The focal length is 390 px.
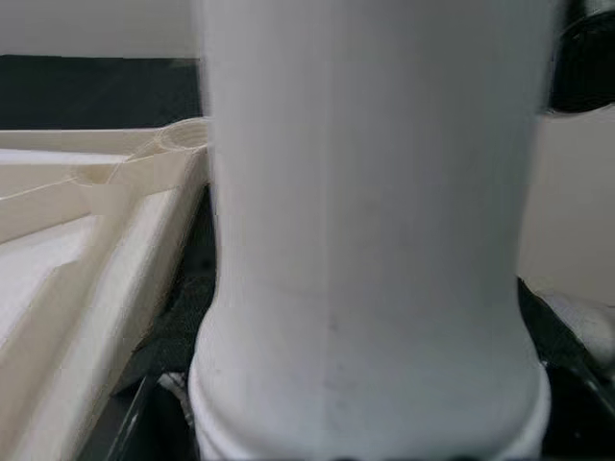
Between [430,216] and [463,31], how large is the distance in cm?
2.2

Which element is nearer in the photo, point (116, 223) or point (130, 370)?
point (130, 370)

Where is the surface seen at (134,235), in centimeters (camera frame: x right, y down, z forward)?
(-12.4, 0.4, 27.2)

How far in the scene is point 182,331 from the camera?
2.73 inches

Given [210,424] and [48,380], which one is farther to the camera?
[48,380]

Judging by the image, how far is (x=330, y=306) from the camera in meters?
0.054

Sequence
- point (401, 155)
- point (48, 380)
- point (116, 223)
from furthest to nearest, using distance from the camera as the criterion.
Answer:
1. point (116, 223)
2. point (48, 380)
3. point (401, 155)

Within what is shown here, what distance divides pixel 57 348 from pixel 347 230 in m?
0.216

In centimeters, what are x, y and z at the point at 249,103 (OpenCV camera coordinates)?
(-0.9, -1.8, 5.4)

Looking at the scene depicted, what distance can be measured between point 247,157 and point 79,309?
0.216m

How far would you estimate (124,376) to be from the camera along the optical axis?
0.062 meters

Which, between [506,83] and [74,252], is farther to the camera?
[74,252]

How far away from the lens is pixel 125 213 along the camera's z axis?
0.924ft

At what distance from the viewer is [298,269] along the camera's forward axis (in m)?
0.055

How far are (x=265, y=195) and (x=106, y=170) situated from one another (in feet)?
0.989

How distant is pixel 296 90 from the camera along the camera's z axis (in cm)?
4.9

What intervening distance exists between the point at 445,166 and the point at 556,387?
1.76 inches

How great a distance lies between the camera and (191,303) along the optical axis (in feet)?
0.254

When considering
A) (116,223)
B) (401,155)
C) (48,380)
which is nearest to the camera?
(401,155)

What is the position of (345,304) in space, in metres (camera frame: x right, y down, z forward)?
(0.005, 0.010, 0.053)

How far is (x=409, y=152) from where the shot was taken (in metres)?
0.047

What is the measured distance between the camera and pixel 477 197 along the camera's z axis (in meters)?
0.052
